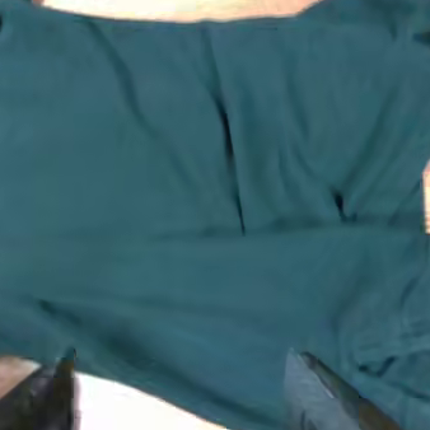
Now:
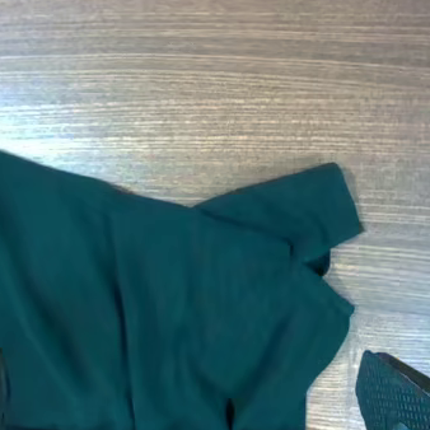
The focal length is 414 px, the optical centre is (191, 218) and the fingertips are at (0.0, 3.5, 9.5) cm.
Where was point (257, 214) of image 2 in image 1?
[354, 7]
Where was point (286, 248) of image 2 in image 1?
[387, 32]
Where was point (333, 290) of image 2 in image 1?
out of view
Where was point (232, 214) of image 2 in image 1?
[329, 13]
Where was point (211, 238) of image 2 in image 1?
[309, 37]
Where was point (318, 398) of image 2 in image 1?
out of view
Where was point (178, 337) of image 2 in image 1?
[282, 135]
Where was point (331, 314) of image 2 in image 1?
out of view
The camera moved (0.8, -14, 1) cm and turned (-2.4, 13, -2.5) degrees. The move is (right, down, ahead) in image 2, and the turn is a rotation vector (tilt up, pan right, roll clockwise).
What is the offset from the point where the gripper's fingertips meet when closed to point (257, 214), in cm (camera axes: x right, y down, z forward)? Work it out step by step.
Match in image 1: (354, 7)
Lens distortion: small
Corrected for the turn = (354, 7) rotated by (2.4, -13, 2.5) degrees = (264, 4)
Shift in y = 4 - 214 = -210 px
Pixels from centre = 4 - 218 = -214 px
Depth = (focal length * move down - pixels from centre * move ahead) / shift = (414 * (-14) - (-214) * 1) / (-210) = (-5796 - (-214)) / (-210) = -5582 / (-210) = 26.6 cm
Right of the camera = (x - centre x) * depth / focal length = (257 - 191) * 26.6 / 414 = 4.2 cm
Down from the camera = (y - centre y) * depth / focal length = (214 - 218) * 26.6 / 414 = -0.3 cm
From the fingertips = (right, down, depth) - fingertips = (4.2, -0.3, 26.6) - (0.0, 3.5, 9.5) = (4.2, -3.8, 17.1) cm
Is that point where the fingertips would close? no
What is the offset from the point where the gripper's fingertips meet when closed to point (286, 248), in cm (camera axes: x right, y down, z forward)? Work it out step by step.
Match in image 1: (387, 32)
Lens distortion: small
Corrected for the turn = (387, 32) rotated by (2.4, -13, 2.5) degrees = (292, 33)
Shift in y = 33 - 248 = -215 px
Pixels from centre = 33 - 218 = -185 px
Depth = (focal length * move down - pixels from centre * move ahead) / shift = (414 * (-14) - (-185) * 1) / (-215) = (-5796 - (-185)) / (-215) = -5611 / (-215) = 26.1 cm
Right of the camera = (x - centre x) * depth / focal length = (286 - 191) * 26.1 / 414 = 6.0 cm
Down from the camera = (y - centre y) * depth / focal length = (248 - 218) * 26.1 / 414 = 1.9 cm
From the fingertips = (right, down, depth) - fingertips = (6.0, 1.9, 26.1) - (0.0, 3.5, 9.5) = (6.0, -1.6, 16.6) cm
Is that point where the fingertips would close? no
